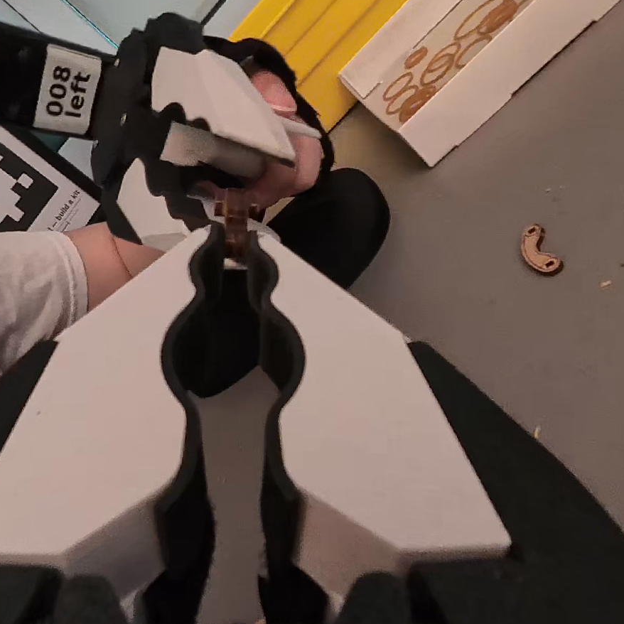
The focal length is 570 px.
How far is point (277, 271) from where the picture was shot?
11.3 centimetres

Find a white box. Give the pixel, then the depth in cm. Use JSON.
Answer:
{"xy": [518, 36], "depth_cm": 31.3}

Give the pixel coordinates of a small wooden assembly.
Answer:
(232, 221)

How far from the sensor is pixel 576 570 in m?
0.068

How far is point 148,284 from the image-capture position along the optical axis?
0.106 m

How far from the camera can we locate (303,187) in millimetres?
291

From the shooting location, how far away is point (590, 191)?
24.9 cm

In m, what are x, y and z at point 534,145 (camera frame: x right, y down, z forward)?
(0.106, -0.085, 0.293)

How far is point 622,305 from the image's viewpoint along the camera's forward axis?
0.208m

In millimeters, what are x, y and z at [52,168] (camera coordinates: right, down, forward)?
(-433, -242, 880)

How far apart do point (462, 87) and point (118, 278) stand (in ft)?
0.981

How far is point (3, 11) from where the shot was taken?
239.2cm

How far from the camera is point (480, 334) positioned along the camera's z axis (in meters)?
0.245
